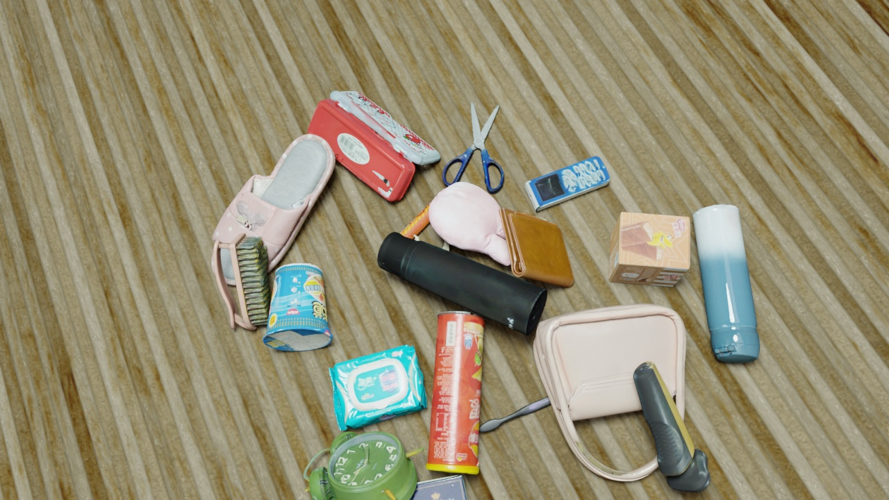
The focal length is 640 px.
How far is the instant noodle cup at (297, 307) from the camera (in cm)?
94.0
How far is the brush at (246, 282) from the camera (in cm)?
94.7
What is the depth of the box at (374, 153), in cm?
103.7
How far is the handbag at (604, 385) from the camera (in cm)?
86.3
